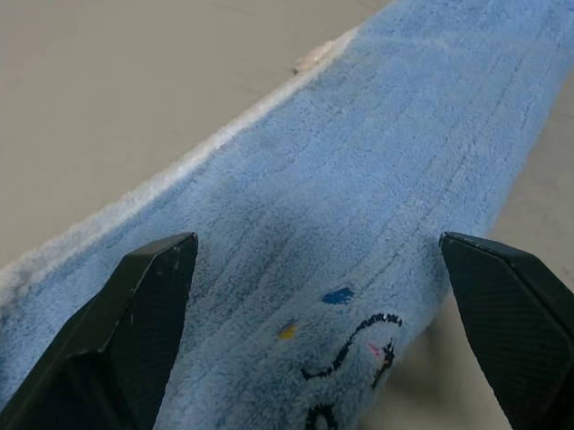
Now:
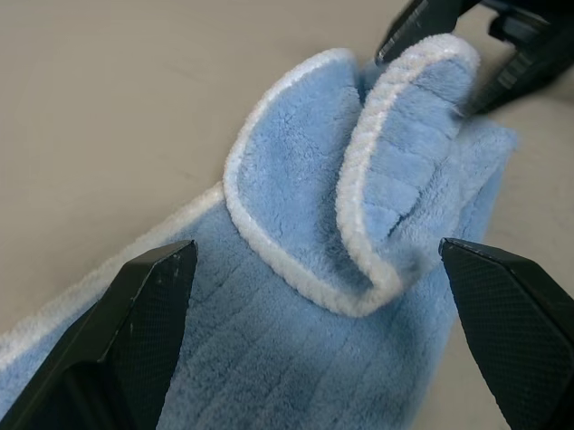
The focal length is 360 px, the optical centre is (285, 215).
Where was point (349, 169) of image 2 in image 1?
moved
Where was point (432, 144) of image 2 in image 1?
moved
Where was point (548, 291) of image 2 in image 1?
on the gripper
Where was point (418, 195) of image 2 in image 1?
moved
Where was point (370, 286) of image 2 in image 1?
moved
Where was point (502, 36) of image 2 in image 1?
out of view
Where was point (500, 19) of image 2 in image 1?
out of view
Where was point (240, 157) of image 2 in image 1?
moved
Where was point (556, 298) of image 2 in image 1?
on the gripper
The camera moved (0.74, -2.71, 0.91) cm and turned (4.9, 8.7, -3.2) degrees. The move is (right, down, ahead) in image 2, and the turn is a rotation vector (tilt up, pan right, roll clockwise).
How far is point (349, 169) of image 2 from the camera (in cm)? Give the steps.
In image 1: it moved, so can't triangulate
Estimated depth ~ 11.1 cm
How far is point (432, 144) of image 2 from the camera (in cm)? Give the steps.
In image 1: it moved, so can't triangulate
Estimated depth ~ 12.9 cm
